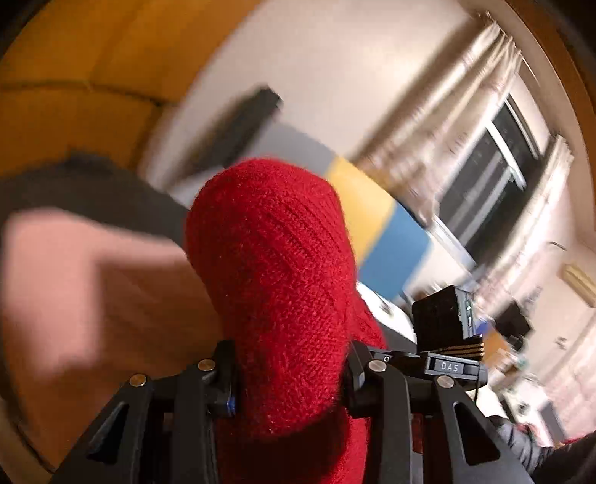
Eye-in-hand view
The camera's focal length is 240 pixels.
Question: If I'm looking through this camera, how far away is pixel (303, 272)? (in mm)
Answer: Estimated at 90 millimetres.

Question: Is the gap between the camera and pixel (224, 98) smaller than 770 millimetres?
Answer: no

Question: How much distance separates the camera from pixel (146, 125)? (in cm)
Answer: 81.1 centimetres.

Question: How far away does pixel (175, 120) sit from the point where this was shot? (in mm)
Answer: Roughly 1079 millimetres from the viewpoint.

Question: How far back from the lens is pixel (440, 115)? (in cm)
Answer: 100.0 centimetres or so.

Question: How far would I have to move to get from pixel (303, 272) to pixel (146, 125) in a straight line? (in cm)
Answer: Around 114.0 centimetres.

